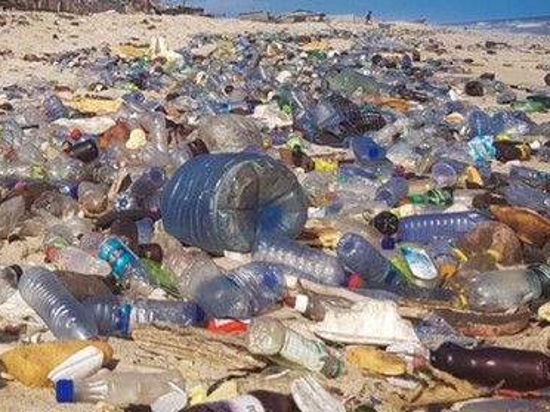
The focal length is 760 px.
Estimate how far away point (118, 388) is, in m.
1.923
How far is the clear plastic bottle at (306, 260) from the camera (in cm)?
297.7
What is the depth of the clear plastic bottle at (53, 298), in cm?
234.0
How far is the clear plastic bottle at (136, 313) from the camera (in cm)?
240.2
